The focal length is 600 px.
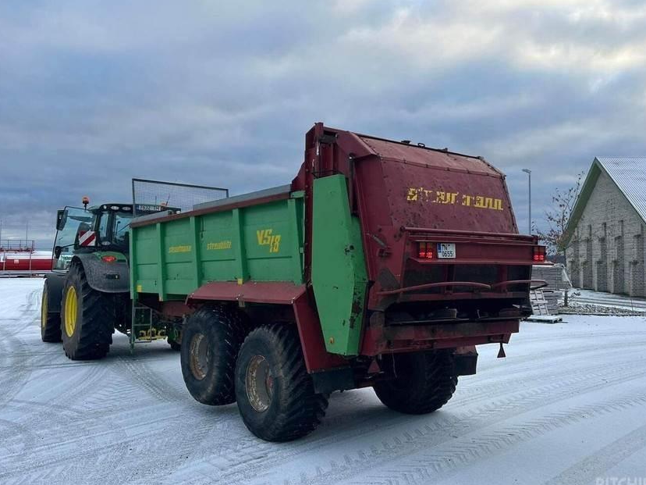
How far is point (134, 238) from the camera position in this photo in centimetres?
860

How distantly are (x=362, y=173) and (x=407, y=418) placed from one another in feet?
9.04

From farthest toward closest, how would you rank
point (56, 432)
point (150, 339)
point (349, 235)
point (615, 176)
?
point (615, 176)
point (150, 339)
point (56, 432)
point (349, 235)

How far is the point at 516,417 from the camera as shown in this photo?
20.1ft

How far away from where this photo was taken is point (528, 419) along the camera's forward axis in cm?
603

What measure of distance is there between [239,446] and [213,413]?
1.23 m

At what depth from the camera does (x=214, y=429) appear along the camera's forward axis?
5.86 metres

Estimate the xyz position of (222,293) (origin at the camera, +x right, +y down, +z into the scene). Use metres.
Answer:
(-1.02, 0.52, 6.20)

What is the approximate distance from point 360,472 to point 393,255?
1.67 metres

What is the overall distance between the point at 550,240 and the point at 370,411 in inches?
912

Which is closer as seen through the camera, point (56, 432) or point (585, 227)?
point (56, 432)

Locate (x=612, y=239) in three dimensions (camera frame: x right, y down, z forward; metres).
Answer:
(14.25, -0.15, 29.22)

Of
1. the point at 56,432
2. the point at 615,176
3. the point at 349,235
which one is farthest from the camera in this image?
the point at 615,176

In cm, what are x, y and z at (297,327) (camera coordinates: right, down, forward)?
(-21, 72, 515)

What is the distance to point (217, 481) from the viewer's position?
14.6 feet

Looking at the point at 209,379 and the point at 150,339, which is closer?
the point at 209,379

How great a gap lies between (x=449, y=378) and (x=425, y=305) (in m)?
1.44

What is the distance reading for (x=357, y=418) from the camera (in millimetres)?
6248

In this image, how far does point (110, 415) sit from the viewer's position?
21.0ft

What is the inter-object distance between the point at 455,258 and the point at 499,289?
0.75m

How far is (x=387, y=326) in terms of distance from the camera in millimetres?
4695

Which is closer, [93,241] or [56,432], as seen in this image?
[56,432]

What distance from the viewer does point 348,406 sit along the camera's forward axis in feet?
22.2
